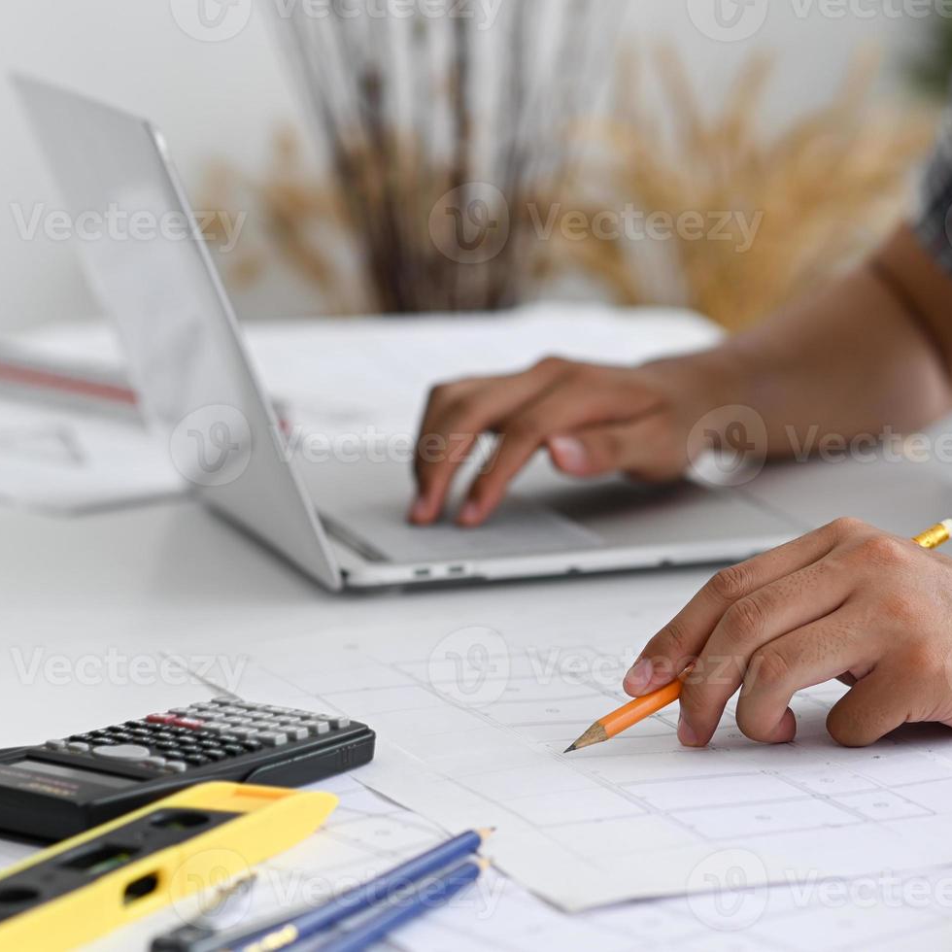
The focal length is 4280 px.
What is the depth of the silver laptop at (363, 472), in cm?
172.6
